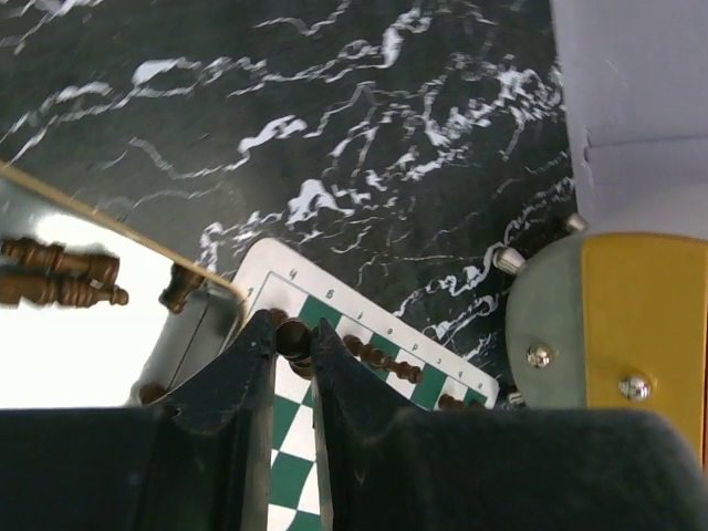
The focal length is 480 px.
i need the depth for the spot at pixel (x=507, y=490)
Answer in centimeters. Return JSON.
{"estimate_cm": 3.2}
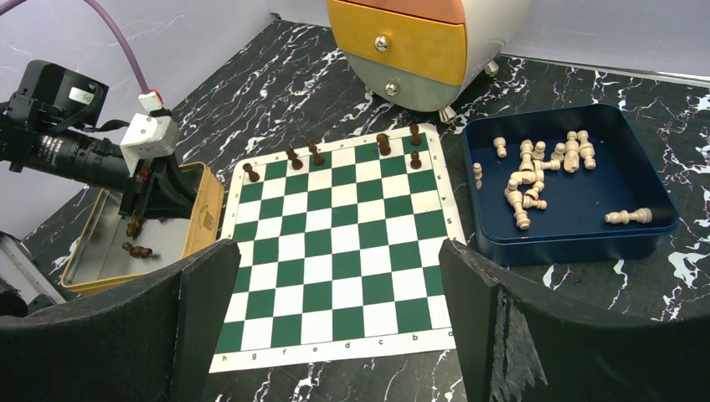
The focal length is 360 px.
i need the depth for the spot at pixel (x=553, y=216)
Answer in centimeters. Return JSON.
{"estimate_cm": 42.8}
